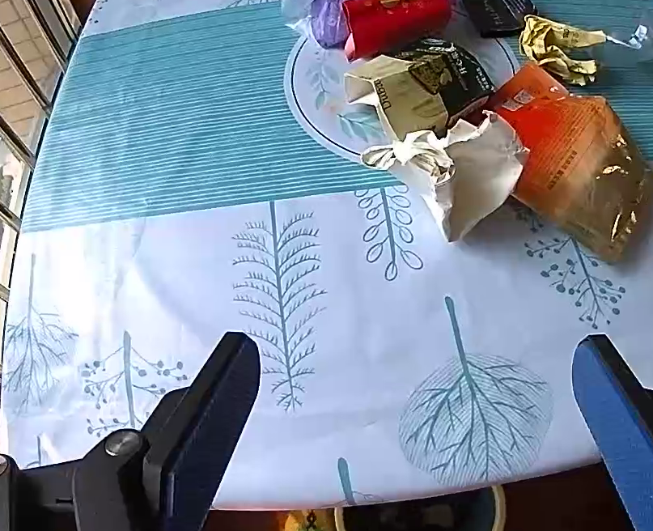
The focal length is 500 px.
Find a red box. Give the pixel, then the depth in inches. Don't guess: give missing if it isn't shown. <396, 17>, 14.2 inches
dist the spot at <281, 402> to the spot at <308, 73> (inches)? Leave out the unit. 10.7
Can you tell me whether the spot at <53, 121> or the spot at <376, 430> is closer to the camera? spot at <376, 430>
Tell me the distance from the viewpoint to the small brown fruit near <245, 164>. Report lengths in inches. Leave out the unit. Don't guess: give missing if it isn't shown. missing
